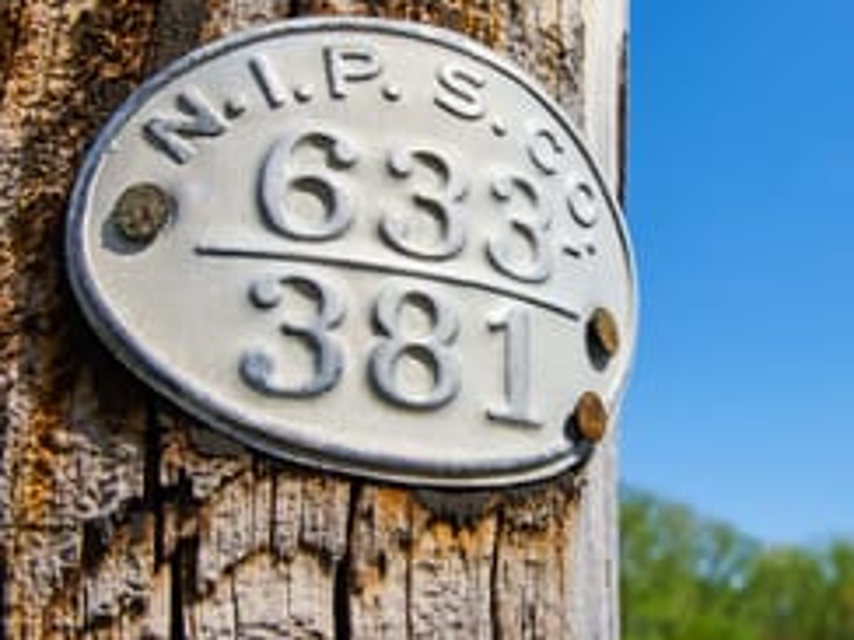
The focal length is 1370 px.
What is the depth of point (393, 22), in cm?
29.4
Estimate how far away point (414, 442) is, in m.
0.274
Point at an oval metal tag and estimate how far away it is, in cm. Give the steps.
Location: (362, 257)
Edges: (89, 159), (628, 354)
Size in the image = sqrt((628 - 89)^2 + (354 - 159)^2) = 573 px
Actual size ≈ 11.7 cm
Distance from the camera = focal length * actual size / size in the image = 1370 * 11.7 / 573 = 28.0 cm
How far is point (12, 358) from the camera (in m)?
0.270
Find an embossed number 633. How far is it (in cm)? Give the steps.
Location: (418, 211)
Edges: (260, 176), (589, 225)
Size in the image = sqrt((589 - 260)^2 + (225 - 176)^2) = 333 px
Actual size ≈ 6.9 cm
Distance from the camera = focal length * actual size / size in the image = 1370 * 6.9 / 333 = 28.4 cm
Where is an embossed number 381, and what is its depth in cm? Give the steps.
Location: (393, 347)
Edges: (253, 302), (530, 368)
Size in the image = sqrt((530 - 253)^2 + (368 - 302)^2) = 285 px
Actual size ≈ 5.7 cm
Distance from the camera = focal length * actual size / size in the image = 1370 * 5.7 / 285 = 27.4 cm
